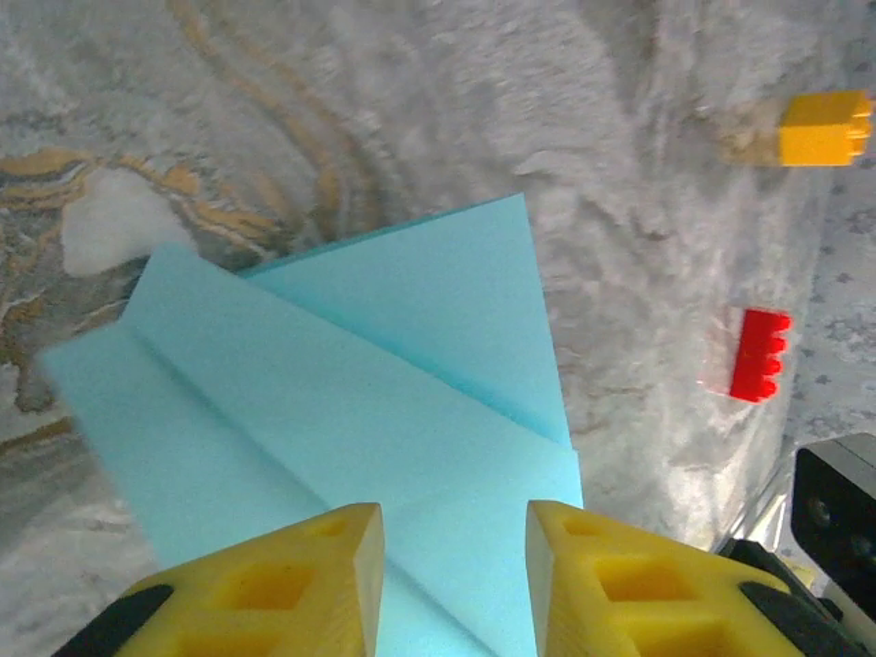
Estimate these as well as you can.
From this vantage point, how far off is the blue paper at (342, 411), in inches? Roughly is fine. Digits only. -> 4
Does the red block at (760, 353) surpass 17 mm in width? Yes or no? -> Yes
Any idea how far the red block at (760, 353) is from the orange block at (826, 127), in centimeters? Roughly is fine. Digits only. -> 15
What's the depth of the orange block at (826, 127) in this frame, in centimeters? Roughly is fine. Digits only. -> 32
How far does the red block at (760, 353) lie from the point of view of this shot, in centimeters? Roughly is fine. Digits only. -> 37
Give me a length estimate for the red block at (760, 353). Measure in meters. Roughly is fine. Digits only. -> 0.06
